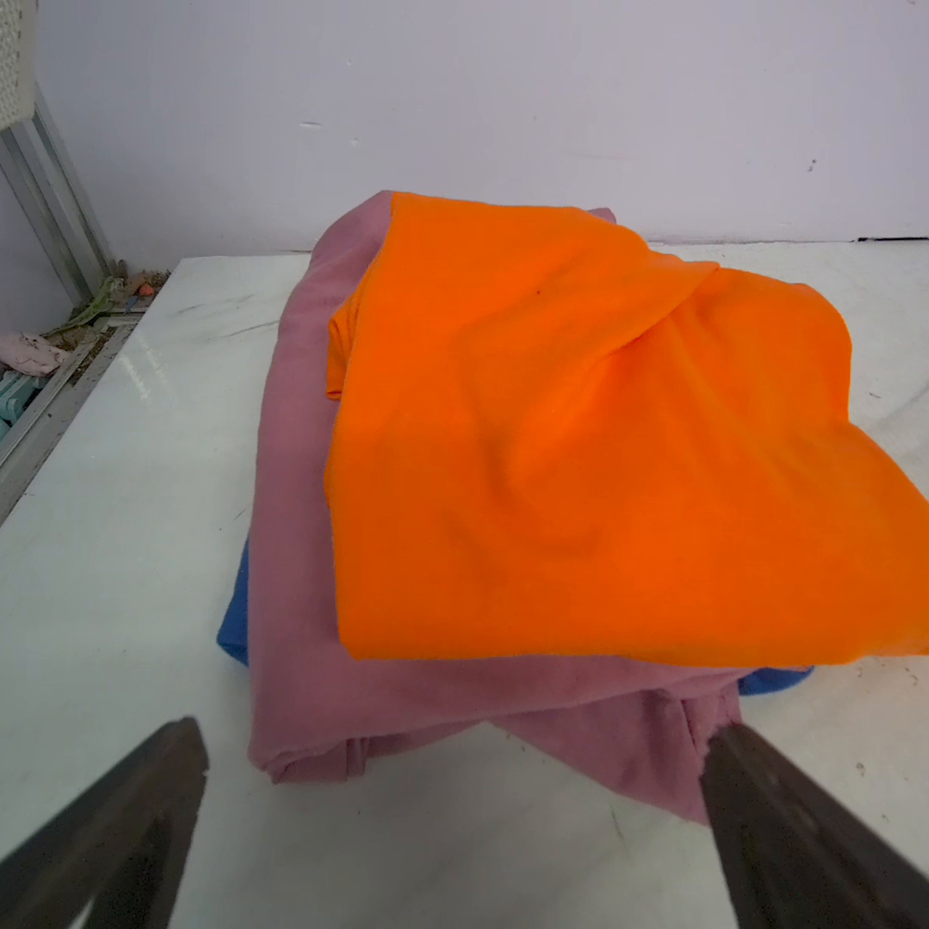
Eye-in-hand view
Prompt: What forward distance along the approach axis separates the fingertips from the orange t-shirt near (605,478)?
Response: Approx. 59 mm.

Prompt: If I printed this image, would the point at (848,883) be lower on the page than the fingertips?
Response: Yes.

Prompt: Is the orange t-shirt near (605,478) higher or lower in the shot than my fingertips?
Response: Higher.

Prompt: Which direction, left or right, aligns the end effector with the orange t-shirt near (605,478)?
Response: Right.

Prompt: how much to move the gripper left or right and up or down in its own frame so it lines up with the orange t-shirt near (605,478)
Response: Right: 38 mm and up: 21 mm.

